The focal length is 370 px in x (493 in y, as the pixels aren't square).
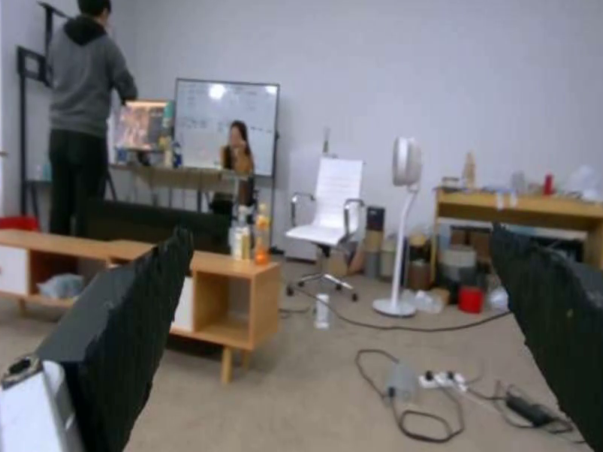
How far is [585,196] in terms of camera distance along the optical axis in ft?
10.03

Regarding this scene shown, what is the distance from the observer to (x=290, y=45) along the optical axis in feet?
15.07

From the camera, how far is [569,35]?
3712 millimetres

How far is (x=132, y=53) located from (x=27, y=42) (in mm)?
1696

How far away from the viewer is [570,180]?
320.0 cm

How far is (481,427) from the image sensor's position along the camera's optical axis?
4.606ft

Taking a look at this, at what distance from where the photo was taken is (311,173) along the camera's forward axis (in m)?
4.58

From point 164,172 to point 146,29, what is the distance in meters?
2.88

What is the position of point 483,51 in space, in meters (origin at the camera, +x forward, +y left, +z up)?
(3.946, -1.993, 1.427)

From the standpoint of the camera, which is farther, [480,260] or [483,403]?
[480,260]

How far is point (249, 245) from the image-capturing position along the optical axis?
1.77 meters

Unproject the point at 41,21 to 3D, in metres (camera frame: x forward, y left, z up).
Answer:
(3.725, 2.547, 1.505)

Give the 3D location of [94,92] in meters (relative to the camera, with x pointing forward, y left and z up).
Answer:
(2.608, 1.431, 0.694)

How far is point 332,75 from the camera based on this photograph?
4.45 metres

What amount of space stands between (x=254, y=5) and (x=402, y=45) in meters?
1.90

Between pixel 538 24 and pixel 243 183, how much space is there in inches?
130.41

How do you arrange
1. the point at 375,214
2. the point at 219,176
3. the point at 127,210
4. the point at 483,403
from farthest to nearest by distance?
the point at 375,214 > the point at 219,176 > the point at 127,210 > the point at 483,403

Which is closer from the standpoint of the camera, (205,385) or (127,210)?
(205,385)

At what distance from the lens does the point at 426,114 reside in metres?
4.15

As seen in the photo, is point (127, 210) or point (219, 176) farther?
point (219, 176)

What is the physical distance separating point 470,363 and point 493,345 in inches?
14.86

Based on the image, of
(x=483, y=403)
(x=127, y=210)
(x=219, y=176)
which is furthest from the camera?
(x=219, y=176)

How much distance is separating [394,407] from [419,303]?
4.686 feet
